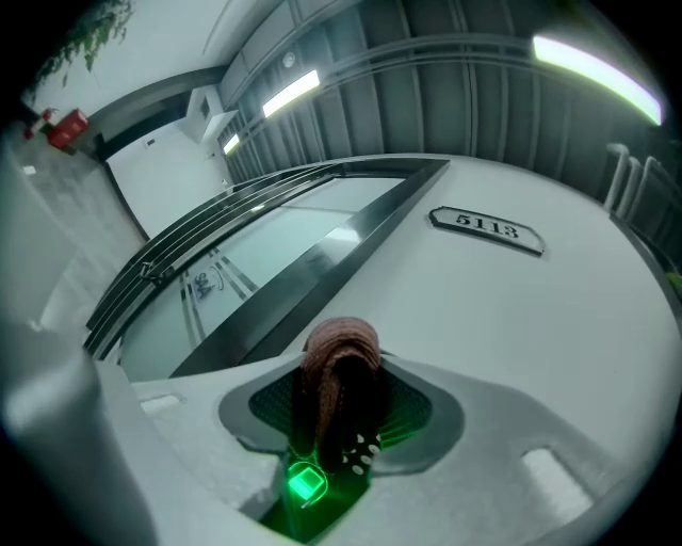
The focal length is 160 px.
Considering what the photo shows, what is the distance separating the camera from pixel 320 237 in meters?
0.479

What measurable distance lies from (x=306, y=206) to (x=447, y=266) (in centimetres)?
71.3

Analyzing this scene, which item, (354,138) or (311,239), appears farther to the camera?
(354,138)

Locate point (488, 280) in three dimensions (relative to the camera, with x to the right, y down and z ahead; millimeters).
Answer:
(213, 12, 187)

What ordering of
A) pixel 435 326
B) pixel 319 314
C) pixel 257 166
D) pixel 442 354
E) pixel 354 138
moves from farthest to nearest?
pixel 257 166, pixel 354 138, pixel 319 314, pixel 435 326, pixel 442 354

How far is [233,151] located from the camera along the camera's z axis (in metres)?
3.359

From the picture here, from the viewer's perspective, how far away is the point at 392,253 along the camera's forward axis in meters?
0.275

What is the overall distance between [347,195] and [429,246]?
61.0 centimetres

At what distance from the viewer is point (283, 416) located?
0.073 meters

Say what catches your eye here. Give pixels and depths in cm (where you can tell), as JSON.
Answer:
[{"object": "cloth", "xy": [339, 358], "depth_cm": 8.2}, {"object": "room number plate", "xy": [487, 230], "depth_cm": 26.1}, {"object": "green-lit key", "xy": [308, 483]}]

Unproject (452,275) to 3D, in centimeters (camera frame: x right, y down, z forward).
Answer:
(16.3, 0.4, 21.1)

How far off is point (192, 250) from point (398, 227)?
858 mm

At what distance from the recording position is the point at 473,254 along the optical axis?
23.1 cm

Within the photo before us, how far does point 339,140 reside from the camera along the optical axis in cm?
187.4

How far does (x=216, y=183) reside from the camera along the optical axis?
357.8 cm

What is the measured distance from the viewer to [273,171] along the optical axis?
3.045m

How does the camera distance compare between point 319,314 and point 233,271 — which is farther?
point 233,271

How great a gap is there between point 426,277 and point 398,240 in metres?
0.108
